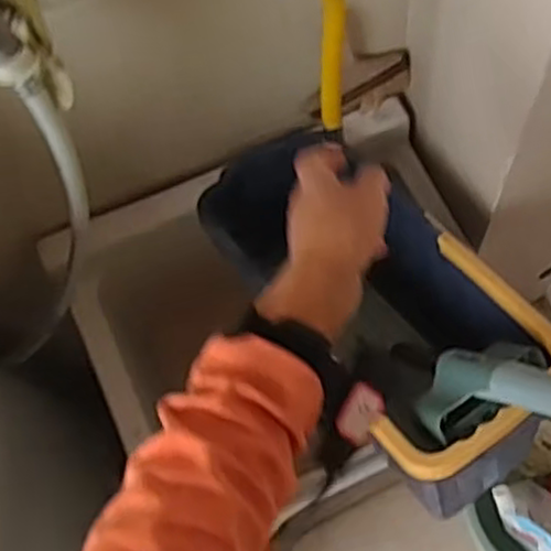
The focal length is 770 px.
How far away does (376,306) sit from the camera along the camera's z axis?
37.45 inches

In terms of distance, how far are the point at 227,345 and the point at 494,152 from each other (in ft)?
1.585

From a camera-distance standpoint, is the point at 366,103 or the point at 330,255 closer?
the point at 330,255

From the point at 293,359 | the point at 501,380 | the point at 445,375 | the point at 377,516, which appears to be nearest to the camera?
the point at 293,359

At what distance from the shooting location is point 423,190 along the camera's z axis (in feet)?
3.301

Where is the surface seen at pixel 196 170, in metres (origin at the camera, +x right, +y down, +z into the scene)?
(-0.097, -0.134, 0.996)

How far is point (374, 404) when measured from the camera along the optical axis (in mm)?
426

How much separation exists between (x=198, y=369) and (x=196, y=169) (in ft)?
2.067

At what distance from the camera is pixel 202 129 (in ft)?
3.181

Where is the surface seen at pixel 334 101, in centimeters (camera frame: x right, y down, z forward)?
(5.8, -16.9, 73.9)

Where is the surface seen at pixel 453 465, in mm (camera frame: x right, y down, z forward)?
(157, 166, 668)

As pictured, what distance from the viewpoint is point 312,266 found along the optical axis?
0.429 metres

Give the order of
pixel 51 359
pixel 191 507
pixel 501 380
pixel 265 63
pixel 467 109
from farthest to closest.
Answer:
pixel 51 359
pixel 265 63
pixel 467 109
pixel 501 380
pixel 191 507

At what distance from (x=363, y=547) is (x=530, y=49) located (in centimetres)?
86.5

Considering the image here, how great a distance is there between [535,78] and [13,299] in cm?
68.9

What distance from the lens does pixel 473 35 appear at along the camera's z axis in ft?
2.341

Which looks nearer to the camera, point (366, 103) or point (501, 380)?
point (501, 380)

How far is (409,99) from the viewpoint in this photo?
98.8cm

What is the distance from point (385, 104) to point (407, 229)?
207mm

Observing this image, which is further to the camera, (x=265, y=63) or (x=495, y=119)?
(x=265, y=63)

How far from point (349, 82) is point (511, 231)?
1.545 ft

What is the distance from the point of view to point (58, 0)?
845mm

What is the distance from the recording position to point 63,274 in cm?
93.1
